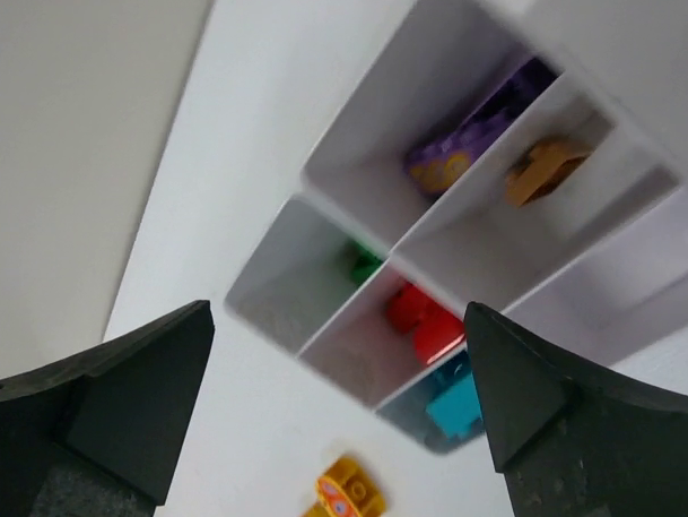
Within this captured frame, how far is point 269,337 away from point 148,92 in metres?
0.293

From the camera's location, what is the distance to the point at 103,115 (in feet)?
1.312

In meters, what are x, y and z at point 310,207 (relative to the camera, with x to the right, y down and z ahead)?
(-0.016, -0.024, 0.214)

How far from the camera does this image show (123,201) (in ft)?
1.659

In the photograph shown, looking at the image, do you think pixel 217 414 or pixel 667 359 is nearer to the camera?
pixel 667 359

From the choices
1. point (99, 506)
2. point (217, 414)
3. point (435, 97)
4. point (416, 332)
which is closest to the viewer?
point (99, 506)

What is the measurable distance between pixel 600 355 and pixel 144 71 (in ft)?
1.352

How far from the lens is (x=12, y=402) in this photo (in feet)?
0.221

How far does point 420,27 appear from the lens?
150 millimetres

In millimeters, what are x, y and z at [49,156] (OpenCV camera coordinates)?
(-262, -90, 396)

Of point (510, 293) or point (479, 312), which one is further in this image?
point (510, 293)

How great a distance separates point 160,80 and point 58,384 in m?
0.400

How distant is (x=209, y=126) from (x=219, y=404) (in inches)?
12.78

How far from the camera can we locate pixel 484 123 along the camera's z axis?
19.9 cm

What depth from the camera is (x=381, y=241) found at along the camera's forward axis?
0.633ft

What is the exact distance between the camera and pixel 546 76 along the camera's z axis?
207 millimetres

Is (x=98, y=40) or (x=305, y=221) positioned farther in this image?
(x=98, y=40)

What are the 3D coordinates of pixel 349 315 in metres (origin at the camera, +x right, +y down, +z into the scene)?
(0.003, 0.031, 0.248)

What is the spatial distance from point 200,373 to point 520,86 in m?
0.188

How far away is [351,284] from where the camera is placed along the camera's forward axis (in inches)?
12.39

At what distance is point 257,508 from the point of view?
54.5 cm

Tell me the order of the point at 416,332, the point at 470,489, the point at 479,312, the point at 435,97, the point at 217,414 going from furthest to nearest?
the point at 217,414 → the point at 470,489 → the point at 416,332 → the point at 435,97 → the point at 479,312
